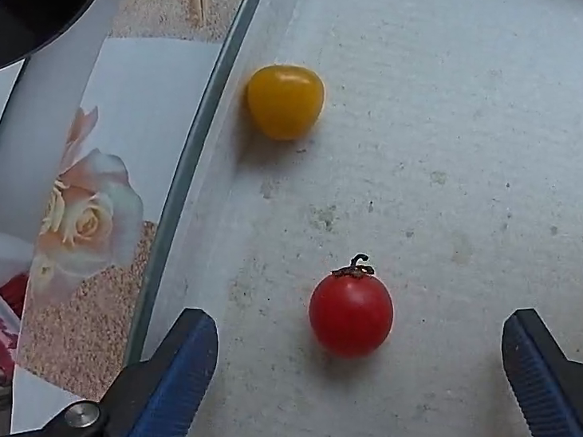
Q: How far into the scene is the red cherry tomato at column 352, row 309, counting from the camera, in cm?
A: 11.4
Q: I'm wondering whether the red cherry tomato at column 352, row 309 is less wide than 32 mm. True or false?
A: True.
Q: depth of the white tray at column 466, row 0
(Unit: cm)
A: 15.4
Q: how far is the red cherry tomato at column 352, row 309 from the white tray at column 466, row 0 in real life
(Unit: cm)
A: 10.7
